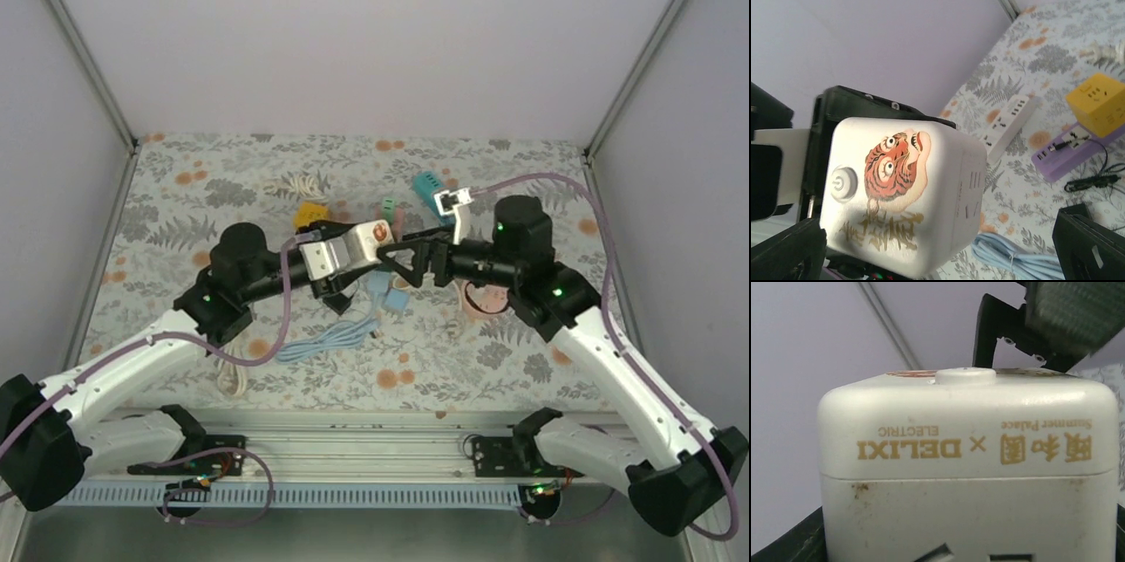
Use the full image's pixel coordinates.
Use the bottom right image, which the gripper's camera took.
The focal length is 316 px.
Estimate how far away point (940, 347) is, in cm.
83.5
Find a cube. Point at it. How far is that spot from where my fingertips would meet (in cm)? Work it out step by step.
Where the fingertips would meet: pixel (969, 500), depth ≈ 9.5 cm
Cube: pixel (966, 453), depth ≈ 5.2 cm
Ahead = object depth - fingertip depth = 5.2 - 9.5 = -4.3 cm
Right of the fingertips ≈ -0.1 cm
Down from the fingertips ≈ -2.3 cm
Total distance = √(ahead² + right² + down²) = √((-4.3)² + (-0.1)² + (-2.3)²) = 4.9 cm
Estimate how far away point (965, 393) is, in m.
0.054
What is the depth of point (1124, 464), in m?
0.441
